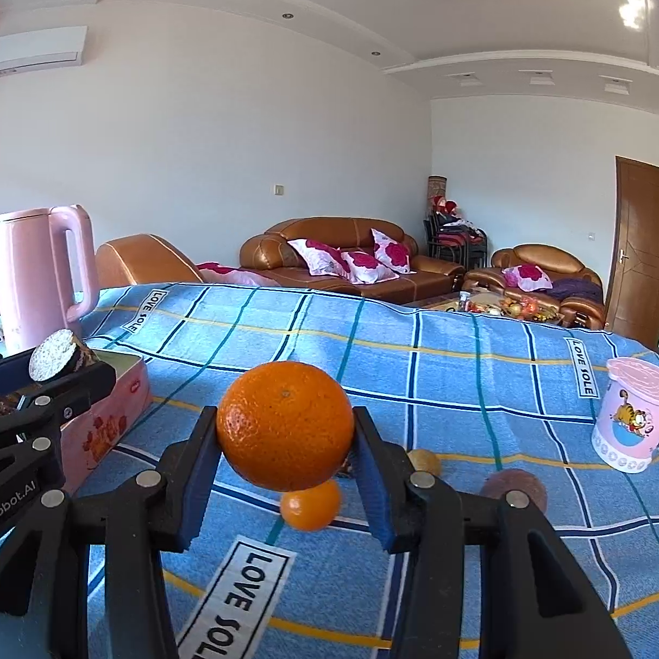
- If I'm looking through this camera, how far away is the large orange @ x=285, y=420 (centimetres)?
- It's roughly 9.8cm from the lens.
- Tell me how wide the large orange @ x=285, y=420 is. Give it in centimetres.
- 4.5cm or so.
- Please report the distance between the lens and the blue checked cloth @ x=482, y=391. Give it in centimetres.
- It's about 30.5cm away.
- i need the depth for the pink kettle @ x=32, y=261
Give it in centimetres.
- Looks like 36.6cm.
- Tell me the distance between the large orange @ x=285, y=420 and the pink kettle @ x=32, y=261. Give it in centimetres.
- approx 45.8cm
